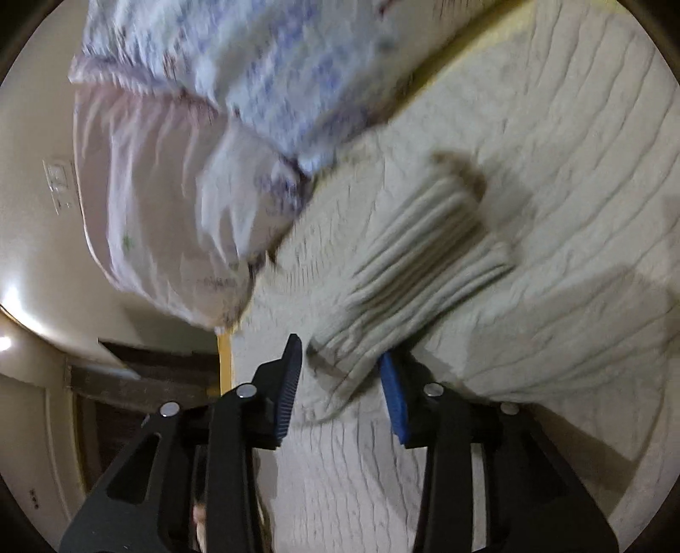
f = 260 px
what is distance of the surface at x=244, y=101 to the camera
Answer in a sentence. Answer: The surface at x=244, y=101 lies at roughly 15.5 centimeters from the camera.
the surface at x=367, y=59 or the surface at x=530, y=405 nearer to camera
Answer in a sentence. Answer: Checking the surface at x=367, y=59 against the surface at x=530, y=405, the one with less depth is the surface at x=530, y=405.
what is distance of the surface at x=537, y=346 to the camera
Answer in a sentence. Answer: The surface at x=537, y=346 appears at a camera distance of 6.8 centimeters.
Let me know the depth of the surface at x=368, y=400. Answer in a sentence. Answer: From the lens, the surface at x=368, y=400 is about 13.6 centimeters away.
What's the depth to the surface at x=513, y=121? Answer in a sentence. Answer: From the viewpoint of this photo, the surface at x=513, y=121 is 7.8 centimeters away.
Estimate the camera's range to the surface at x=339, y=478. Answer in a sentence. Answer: Along the camera's viewing axis, the surface at x=339, y=478 is 14.2 centimeters out.
